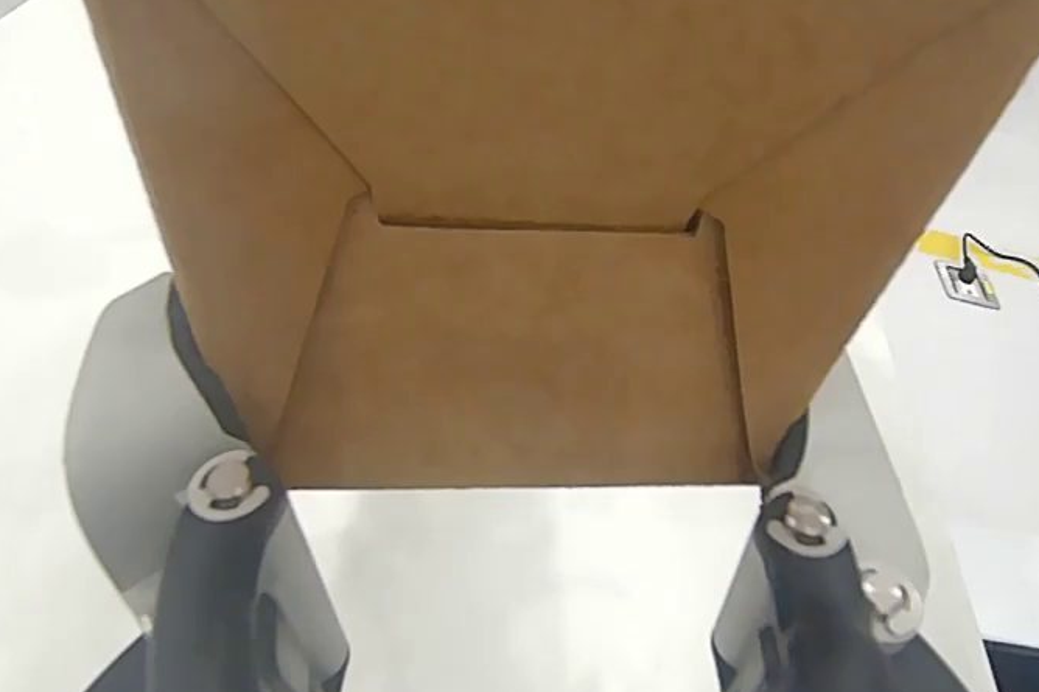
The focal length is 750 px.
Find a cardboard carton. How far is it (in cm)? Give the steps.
Location: (546, 78)
Opposite edges: (115, 90), (1013, 90)
Apparent span = 1013 − 115 = 898 px
True span ≈ 8.4 cm
Depth = focal length × true span / apparent span = 750 × 8.4 / 898 = 7.0 cm
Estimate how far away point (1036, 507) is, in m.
1.205
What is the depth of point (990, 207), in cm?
184.7
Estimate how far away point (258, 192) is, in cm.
7.7
